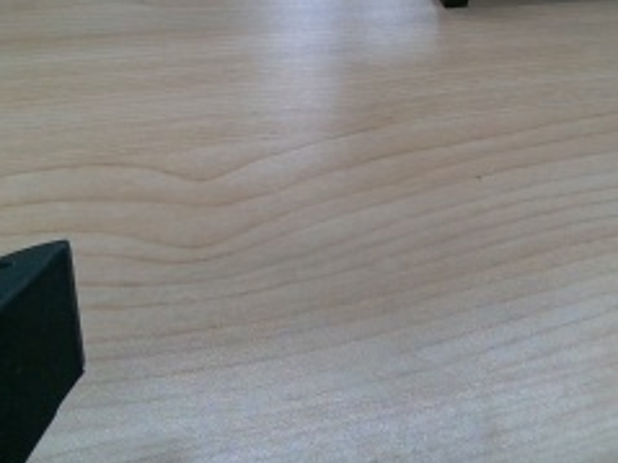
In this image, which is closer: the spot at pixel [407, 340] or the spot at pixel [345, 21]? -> The spot at pixel [407, 340] sits closer.
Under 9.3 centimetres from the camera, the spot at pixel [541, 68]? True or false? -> False.
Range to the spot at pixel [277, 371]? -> Its depth is about 12.6 centimetres.
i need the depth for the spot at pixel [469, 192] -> Somewhere near 16.2 centimetres.
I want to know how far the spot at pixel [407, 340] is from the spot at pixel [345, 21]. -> About 14.2 centimetres.
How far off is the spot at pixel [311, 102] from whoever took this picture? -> 18.9 centimetres, roughly.
